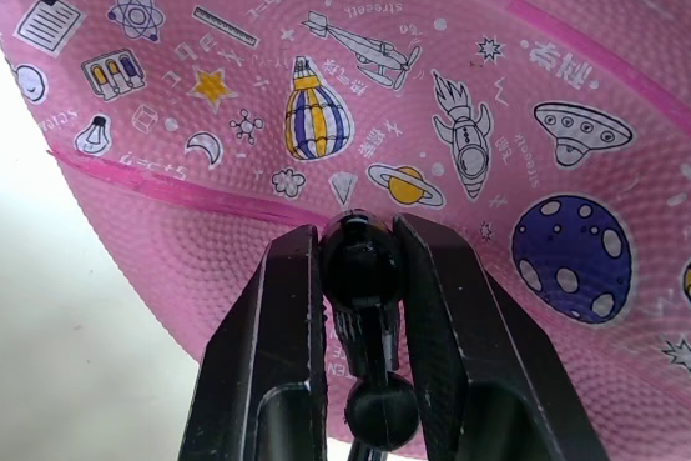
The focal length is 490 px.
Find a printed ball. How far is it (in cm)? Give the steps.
Pixel: (573, 254)
Edges: (529, 210), (624, 304)
Span in the image = √((624 - 529)² + (304 - 210)²) = 134 px
Actual span ≈ 2.4 cm
Depth = focal length × actual span / span in the image = 490 × 2.4 / 134 = 8.8 cm
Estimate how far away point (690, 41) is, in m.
0.07
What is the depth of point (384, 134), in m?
0.12
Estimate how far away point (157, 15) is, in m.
0.11
